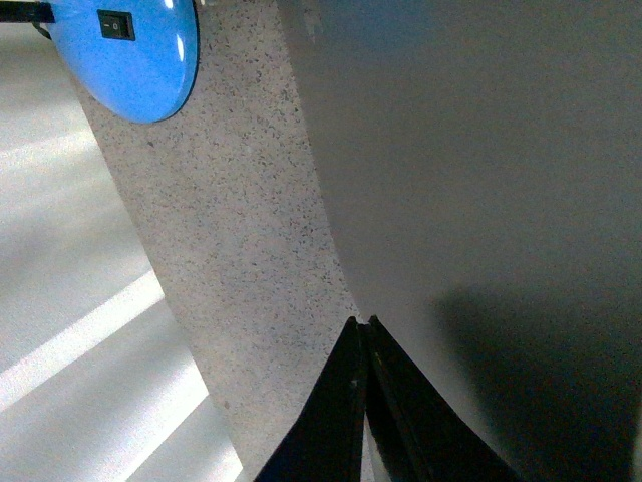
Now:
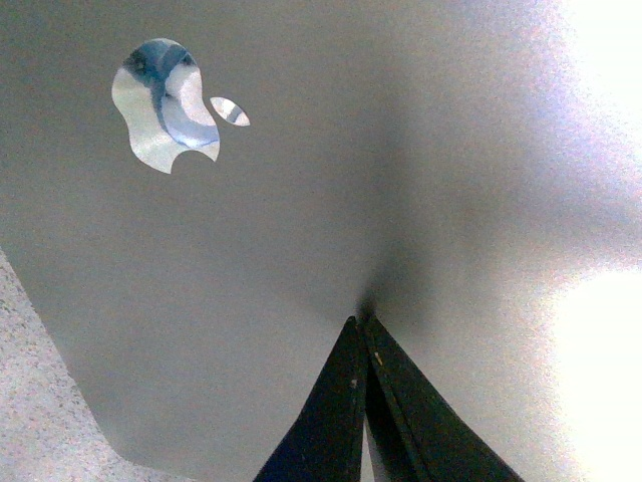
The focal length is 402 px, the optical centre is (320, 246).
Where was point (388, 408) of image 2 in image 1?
on the gripper
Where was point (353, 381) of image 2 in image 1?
on the gripper
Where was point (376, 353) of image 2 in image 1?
on the gripper
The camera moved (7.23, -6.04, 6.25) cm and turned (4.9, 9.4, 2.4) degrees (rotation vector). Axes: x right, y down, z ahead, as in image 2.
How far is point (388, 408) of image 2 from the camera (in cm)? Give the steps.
Same point in image 1: it moves with the camera, so can't triangulate
Depth ≈ 7.2 cm
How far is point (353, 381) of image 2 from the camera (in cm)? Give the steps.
Same point in image 1: it moves with the camera, so can't triangulate
Depth ≈ 7.4 cm
